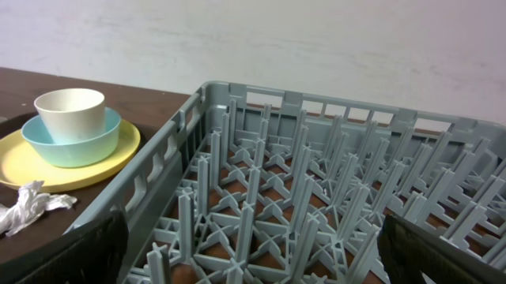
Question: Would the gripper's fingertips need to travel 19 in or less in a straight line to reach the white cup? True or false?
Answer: True.

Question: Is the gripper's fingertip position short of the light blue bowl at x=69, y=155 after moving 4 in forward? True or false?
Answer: True.

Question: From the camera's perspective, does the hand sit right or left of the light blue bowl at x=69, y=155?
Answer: Right.

